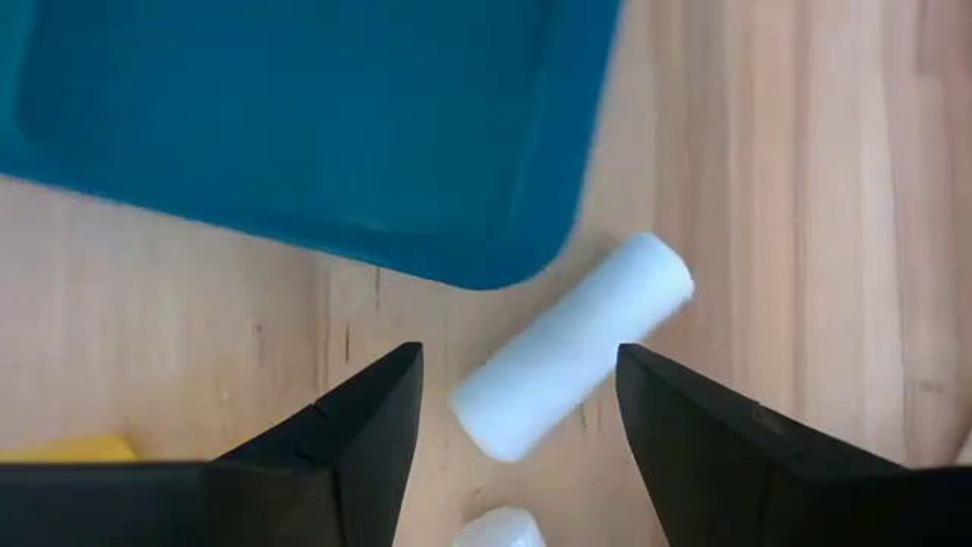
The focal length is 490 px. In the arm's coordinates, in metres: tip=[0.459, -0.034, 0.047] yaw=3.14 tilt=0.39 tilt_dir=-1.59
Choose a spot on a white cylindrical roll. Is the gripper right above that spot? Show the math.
White cylindrical roll: pixel (541, 374)
Where the gripper would land: (518, 343)
Error right in the image ≈ 0.007 m
Error up in the image ≈ -0.009 m
Image right, in the arm's axes = (cos(yaw), sin(yaw)) = (cos(3.14), sin(3.14)) = (-1.000, 0.002)
Image up, in the arm's axes = (-sin(yaw), cos(yaw)) = (-0.002, -1.000)
Move = error right × image right + error up × image up = 0.007 × (-1.000, 0.002) + (-0.009) × (-0.002, -1.000) = (-0.007, 0.009) m
Goal = tip + move = (0.459, -0.034) + (-0.007, 0.009) = (0.452, -0.025) m
Distance to move = √((-0.007)² + 0.009²) = 0.011 m
Lined up (within 0.02 m)? 0.011 < 0.02, so yes
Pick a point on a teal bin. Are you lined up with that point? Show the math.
Teal bin: pixel (362, 129)
Where the gripper would land: (518, 343)
Error right in the image ≈ -0.048 m
Error up in the image ≈ 0.067 m
Image right, in the arm's axes = (cos(yaw), sin(yaw)) = (cos(3.14), sin(3.14)) = (-1.000, 0.002)
Image up, in the arm's axes = (-sin(yaw), cos(yaw)) = (-0.002, -1.000)
Move = error right × image right + error up × image up = -0.048 × (-1.000, 0.002) + 0.067 × (-0.002, -1.000) = (0.048, -0.067) m
Goal = tip + move = (0.459, -0.034) + (0.048, -0.067) = (0.507, -0.101) m
Distance to move = √(0.048² + (-0.067)²) = 0.082 m
Lined up (within 0.02 m)? 0.082 ≥ 0.02, so no
